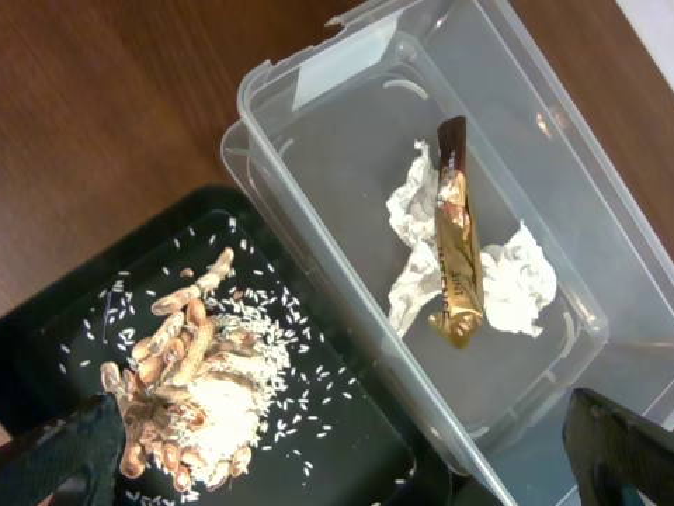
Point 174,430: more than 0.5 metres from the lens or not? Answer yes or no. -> no
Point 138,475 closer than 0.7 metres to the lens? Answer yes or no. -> yes
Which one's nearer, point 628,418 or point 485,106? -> point 628,418
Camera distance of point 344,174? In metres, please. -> about 0.354 metres
